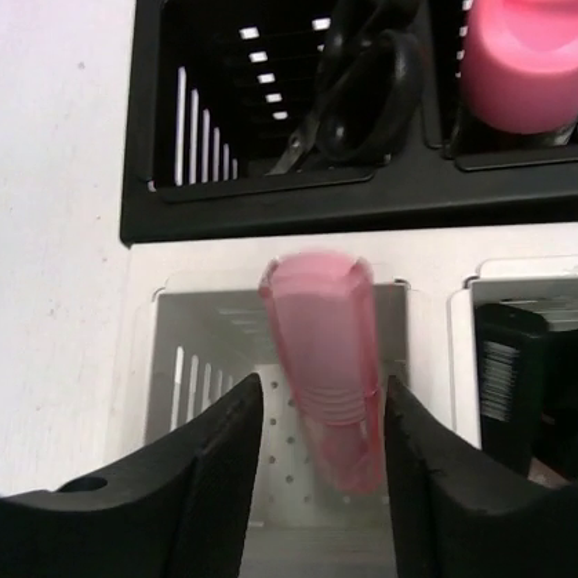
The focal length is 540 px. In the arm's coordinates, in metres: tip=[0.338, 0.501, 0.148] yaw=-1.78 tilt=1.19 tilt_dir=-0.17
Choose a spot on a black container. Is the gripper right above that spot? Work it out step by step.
Black container: pixel (435, 217)
Where the gripper would land: (322, 388)
Offset right in the picture ≈ 0.033 m
Offset up in the picture ≈ 0.051 m
Picture right, in the arm's axes = (cos(yaw), sin(yaw)) = (cos(-1.78), sin(-1.78)) = (-0.208, -0.978)
Picture up, in the arm's axes = (-sin(yaw), cos(yaw)) = (0.978, -0.208)
Move = offset right × picture right + offset up × picture up = 0.033 × (-0.208, -0.978) + 0.051 × (0.978, -0.208) = (0.043, -0.043) m
New position = tip + move = (0.338, 0.501) + (0.043, -0.043) = (0.381, 0.458) m
Distance to move = √(0.043² + (-0.043)²) = 0.061 m
Lined up (within 0.02 m)? 0.061 ≥ 0.02, so no
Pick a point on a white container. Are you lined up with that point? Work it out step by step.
White container: pixel (153, 295)
Where the gripper would land: (322, 388)
Offset right in the picture ≈ -0.051 m
Offset up in the picture ≈ 0.029 m
Picture right, in the arm's axes = (cos(yaw), sin(yaw)) = (cos(-1.78), sin(-1.78)) = (-0.208, -0.978)
Picture up, in the arm's axes = (-sin(yaw), cos(yaw)) = (0.978, -0.208)
Move = offset right × picture right + offset up × picture up = -0.051 × (-0.208, -0.978) + 0.029 × (0.978, -0.208) = (0.039, 0.044) m
New position = tip + move = (0.338, 0.501) + (0.039, 0.044) = (0.377, 0.545) m
Distance to move = √(0.039² + 0.044²) = 0.059 m
Lined up (within 0.02 m)? 0.059 ≥ 0.02, so no
